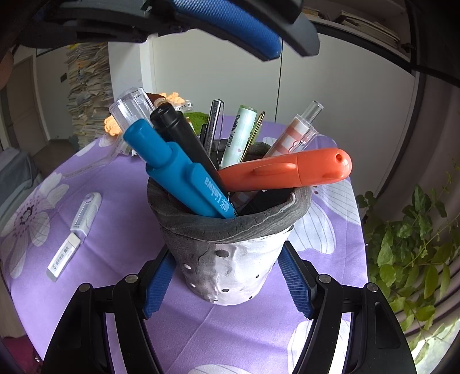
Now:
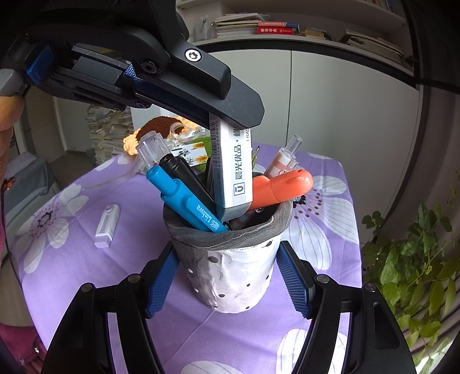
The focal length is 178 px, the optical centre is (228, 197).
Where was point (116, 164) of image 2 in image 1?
[97, 147]
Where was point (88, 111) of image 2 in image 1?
[69, 97]
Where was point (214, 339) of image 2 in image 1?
[217, 340]
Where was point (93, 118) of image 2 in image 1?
[74, 104]
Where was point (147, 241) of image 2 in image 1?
[132, 230]
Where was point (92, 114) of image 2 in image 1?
[73, 100]
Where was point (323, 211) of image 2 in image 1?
[322, 190]
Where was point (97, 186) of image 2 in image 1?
[78, 173]
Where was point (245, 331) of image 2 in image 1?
[251, 328]
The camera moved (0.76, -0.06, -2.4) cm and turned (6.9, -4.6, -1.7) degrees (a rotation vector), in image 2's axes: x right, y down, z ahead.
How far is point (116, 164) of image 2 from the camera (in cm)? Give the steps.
Same point in image 1: (97, 147)
Lens distortion: too large to triangulate
Depth ≈ 38.5 cm
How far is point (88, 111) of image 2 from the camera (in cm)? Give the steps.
Same point in image 1: (69, 97)
Lens distortion: too large to triangulate
Depth ≈ 106.0 cm
